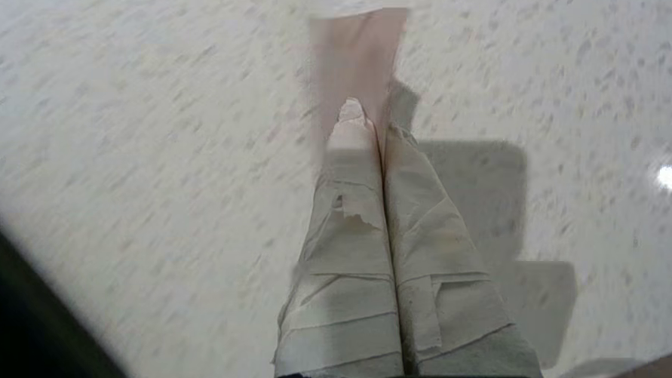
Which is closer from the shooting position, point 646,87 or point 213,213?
point 646,87

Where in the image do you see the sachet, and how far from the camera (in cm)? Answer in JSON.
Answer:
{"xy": [355, 62], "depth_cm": 17.9}

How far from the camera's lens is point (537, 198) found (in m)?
0.19

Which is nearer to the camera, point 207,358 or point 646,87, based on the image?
point 646,87

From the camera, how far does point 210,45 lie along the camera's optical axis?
185mm

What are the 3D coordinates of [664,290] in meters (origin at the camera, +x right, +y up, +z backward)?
(0.133, -0.041, -0.196)

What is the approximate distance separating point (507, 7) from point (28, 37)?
186mm

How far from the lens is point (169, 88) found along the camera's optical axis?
7.57 inches

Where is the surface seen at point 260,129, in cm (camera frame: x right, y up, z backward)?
(-3.0, 2.4, -19.2)

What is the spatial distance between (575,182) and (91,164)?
0.20m

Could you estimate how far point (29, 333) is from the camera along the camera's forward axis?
0.730ft

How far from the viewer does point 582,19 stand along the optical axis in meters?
0.17

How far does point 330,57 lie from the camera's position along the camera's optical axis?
0.18 m

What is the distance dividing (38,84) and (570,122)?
8.35 inches

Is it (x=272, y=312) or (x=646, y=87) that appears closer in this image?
(x=646, y=87)

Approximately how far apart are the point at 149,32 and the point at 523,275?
0.587 ft

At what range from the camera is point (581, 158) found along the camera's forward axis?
183 millimetres

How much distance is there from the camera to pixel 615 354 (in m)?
0.21
